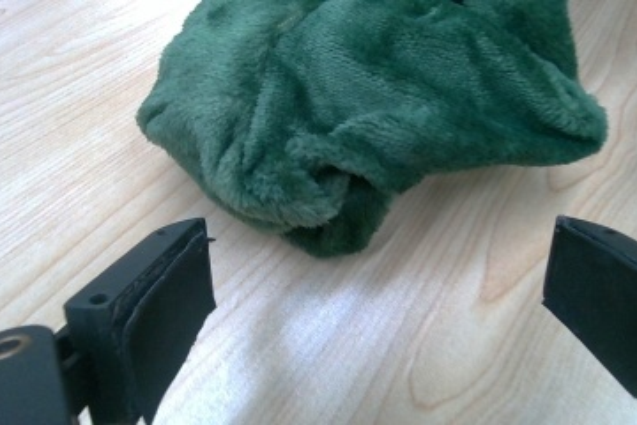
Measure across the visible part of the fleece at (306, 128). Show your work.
Physical span ≈ 15.2 cm
Edge pixels: (140, 128), (606, 128)
Apparent span = 606 − 140 = 466 px
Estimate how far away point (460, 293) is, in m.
0.137
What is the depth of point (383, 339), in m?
0.131
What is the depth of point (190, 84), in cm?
11.9
